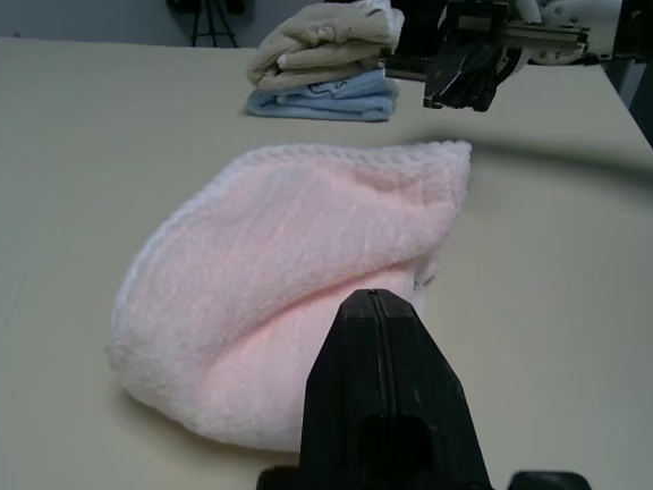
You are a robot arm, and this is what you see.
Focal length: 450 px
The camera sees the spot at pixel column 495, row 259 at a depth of 291 mm.
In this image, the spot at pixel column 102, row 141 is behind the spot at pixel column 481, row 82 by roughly 169 mm.
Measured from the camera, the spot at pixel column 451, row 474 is 62 mm away.
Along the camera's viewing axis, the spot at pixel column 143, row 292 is 176 mm out.
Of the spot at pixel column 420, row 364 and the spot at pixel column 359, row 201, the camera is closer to the spot at pixel column 420, row 364.
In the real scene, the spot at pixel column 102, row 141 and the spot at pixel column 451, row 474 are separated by 516 mm, point to point.
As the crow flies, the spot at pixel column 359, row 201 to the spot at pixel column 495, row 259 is 120 mm.
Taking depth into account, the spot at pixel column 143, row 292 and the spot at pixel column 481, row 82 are 265 mm apart.
